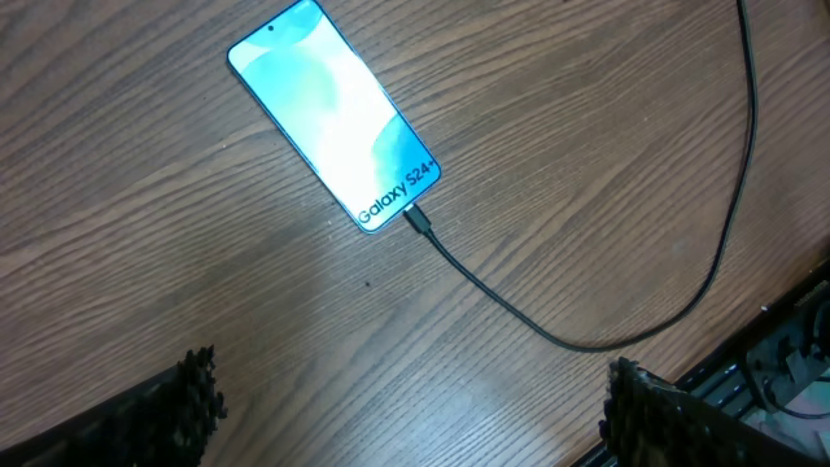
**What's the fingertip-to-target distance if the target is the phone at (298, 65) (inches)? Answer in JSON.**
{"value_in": 10.2}

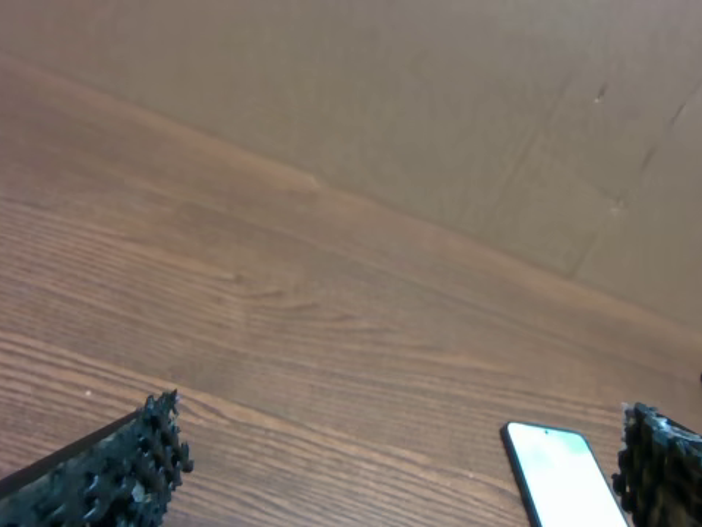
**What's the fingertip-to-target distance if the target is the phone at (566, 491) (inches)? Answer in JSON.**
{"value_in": 11.3}

